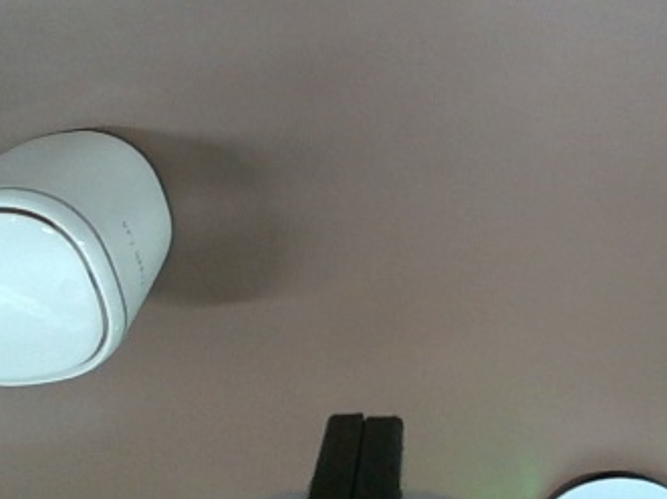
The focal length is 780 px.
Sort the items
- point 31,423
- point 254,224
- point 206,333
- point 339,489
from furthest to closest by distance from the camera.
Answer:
1. point 31,423
2. point 206,333
3. point 254,224
4. point 339,489

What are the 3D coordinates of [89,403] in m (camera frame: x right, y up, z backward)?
(-0.207, -0.130, -0.709)

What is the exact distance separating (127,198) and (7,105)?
13.1 centimetres

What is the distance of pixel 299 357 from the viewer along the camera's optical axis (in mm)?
660

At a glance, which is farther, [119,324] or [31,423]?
[31,423]

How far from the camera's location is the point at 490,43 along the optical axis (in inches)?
20.16

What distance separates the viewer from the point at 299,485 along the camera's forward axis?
0.729 meters

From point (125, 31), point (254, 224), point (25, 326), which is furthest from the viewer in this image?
point (254, 224)

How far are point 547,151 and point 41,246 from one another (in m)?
0.337

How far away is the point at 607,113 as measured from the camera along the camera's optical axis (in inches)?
20.68

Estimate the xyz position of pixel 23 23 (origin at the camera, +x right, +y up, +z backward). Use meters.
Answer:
(-0.214, 0.158, -0.548)

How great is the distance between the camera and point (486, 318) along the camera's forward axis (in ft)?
2.032

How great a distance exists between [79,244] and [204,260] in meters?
0.162

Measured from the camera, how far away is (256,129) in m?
0.565

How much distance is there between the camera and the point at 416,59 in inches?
20.64

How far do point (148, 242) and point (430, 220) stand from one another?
0.202 metres

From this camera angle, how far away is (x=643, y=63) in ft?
1.657

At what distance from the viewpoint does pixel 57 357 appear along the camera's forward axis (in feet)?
1.662

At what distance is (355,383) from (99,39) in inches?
13.27

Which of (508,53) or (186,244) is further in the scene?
(186,244)

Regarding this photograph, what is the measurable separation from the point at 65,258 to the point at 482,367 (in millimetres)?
339

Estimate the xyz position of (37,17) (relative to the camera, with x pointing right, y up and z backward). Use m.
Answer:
(-0.203, 0.161, -0.545)
